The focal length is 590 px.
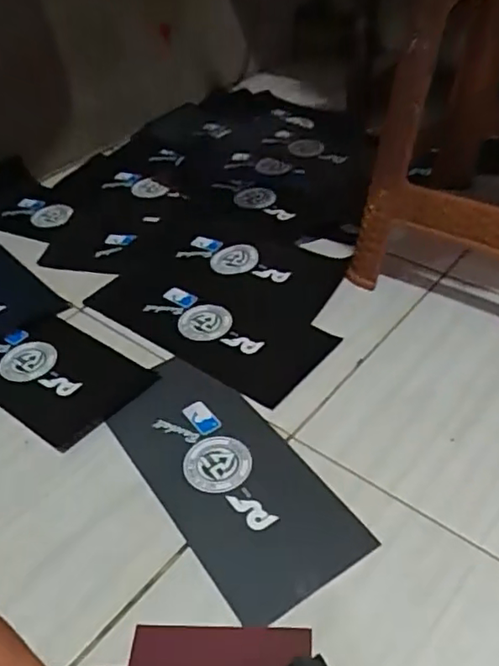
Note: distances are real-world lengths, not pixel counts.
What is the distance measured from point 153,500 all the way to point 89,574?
0.324 ft

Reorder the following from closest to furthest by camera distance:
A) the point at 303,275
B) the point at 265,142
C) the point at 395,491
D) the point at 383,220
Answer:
the point at 395,491, the point at 383,220, the point at 303,275, the point at 265,142

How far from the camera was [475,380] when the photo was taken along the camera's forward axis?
2.402 ft

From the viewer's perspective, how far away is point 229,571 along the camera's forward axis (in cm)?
58.4

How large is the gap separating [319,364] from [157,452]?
0.782 feet

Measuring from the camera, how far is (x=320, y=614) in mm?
548

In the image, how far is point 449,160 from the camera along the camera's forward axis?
1.029m

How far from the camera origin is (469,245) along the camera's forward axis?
32.44 inches

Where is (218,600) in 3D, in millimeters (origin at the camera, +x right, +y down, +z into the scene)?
(-29, 256, 561)

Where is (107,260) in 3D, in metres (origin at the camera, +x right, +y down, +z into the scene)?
(-0.242, -0.123, 1.018)

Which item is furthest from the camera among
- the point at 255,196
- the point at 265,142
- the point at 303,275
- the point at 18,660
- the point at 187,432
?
the point at 265,142

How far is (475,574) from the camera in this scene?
57.0 centimetres

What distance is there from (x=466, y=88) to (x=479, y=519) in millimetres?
532

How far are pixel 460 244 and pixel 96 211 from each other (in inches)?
25.90

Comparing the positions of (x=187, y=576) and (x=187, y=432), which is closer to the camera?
(x=187, y=576)

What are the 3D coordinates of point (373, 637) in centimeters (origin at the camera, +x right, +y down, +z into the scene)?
(11.2, 27.5, 52.7)

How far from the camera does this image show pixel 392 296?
864mm

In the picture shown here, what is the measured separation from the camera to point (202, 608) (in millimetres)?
556

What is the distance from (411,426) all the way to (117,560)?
36.2 centimetres

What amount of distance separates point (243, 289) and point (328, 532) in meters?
0.440

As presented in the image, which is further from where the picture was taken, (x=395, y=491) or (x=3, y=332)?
(x=3, y=332)

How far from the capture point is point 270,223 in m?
1.038

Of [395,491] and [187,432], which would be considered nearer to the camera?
[395,491]
